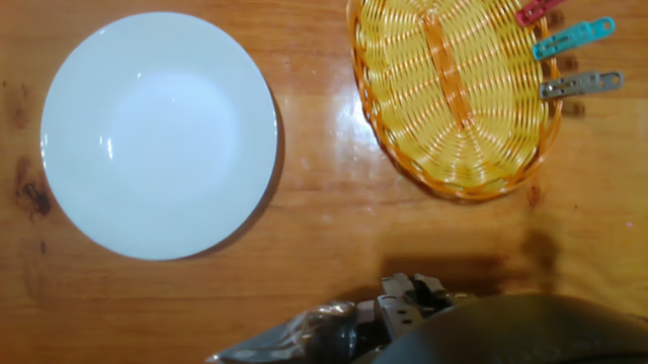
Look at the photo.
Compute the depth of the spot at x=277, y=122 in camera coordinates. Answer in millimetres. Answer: 408
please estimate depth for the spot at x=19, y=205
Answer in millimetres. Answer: 433
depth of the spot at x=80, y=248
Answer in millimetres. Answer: 427
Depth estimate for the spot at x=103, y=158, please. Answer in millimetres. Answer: 412
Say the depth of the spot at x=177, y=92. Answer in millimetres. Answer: 411
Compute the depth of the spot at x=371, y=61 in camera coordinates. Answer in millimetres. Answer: 375
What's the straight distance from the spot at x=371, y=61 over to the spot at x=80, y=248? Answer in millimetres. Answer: 314
